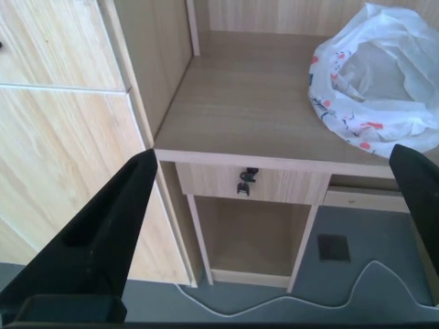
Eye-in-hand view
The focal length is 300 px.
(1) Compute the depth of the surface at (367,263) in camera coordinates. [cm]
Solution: I'd say 101.7 centimeters.
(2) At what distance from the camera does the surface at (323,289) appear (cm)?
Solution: Close to 97.7 centimeters.
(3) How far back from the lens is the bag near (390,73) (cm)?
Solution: Around 61.7 centimeters.
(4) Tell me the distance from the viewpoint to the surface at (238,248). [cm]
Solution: The surface at (238,248) sits about 97.8 centimeters away.
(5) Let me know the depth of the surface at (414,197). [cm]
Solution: The depth is 10.6 centimeters.
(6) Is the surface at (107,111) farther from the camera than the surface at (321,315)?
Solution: No
